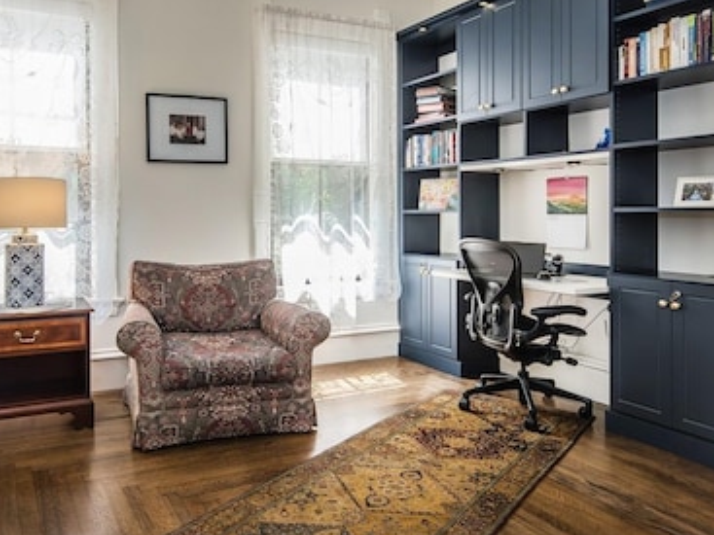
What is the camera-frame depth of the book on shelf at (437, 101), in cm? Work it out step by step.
Edges: (415, 100), (455, 100)
Actual span parallel to the image plane ≈ 28.8 cm
Apparent span = 455 - 415 = 40 px
Focal length ≈ 650 px
Distance from the camera = focal length · actual span / apparent span = 650 · 28.8 / 40 = 468.0 cm
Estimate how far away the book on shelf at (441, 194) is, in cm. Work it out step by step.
Edges: (418, 194), (458, 194)
Actual span parallel to the image plane ≈ 28.7 cm
Apparent span = 458 - 418 = 40 px
Distance from the camera = focal length · actual span / apparent span = 650 · 28.7 / 40 = 466.4 cm
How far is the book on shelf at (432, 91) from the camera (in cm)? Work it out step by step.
Edges: (414, 92), (455, 91)
Actual span parallel to the image plane ≈ 30.1 cm
Apparent span = √((455 - 414)² + (92 - 91)²) = 41 px
Distance from the camera = focal length · actual span / apparent span = 650 · 30.1 / 41 = 477.2 cm
